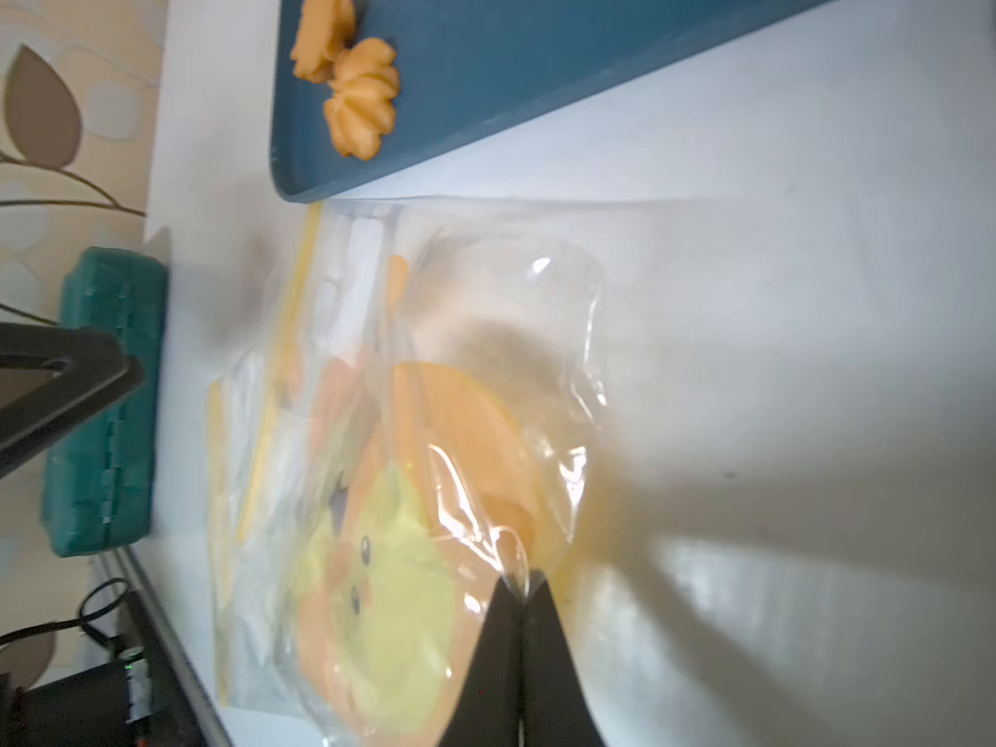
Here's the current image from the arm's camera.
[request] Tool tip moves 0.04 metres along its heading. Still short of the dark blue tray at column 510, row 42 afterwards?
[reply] Yep.
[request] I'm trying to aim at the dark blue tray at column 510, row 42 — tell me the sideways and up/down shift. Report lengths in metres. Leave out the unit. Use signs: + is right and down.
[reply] (+0.00, -0.11)
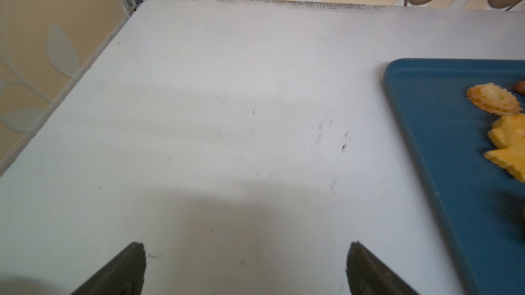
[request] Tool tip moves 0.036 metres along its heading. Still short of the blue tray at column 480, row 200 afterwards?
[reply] Yep.
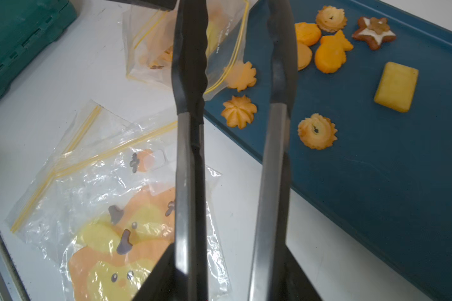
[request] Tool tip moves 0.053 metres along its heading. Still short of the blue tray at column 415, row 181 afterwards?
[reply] Yep.
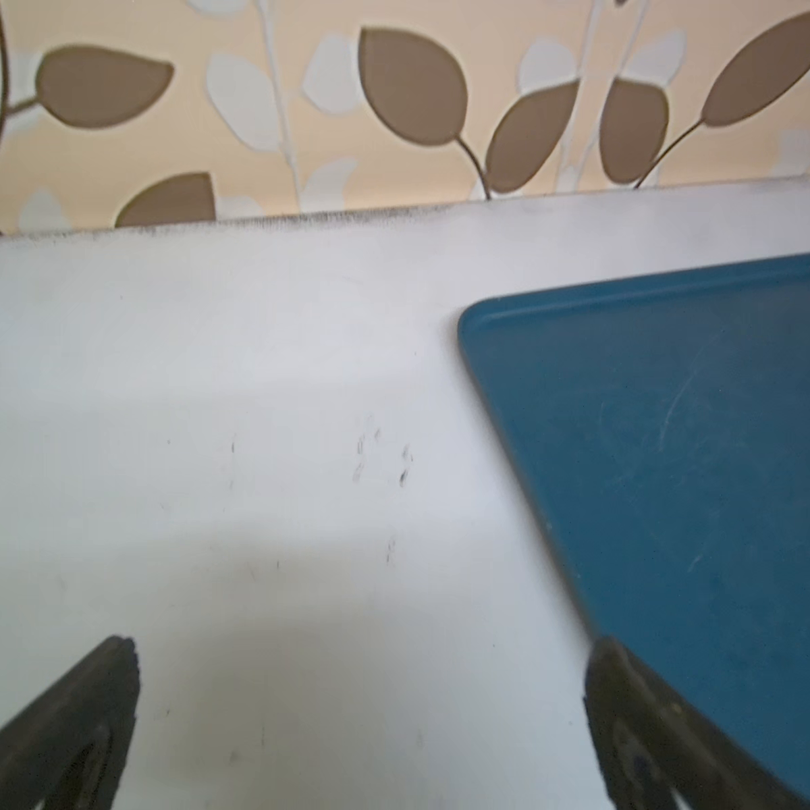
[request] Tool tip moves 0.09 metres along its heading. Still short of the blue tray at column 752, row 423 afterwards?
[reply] Yep.
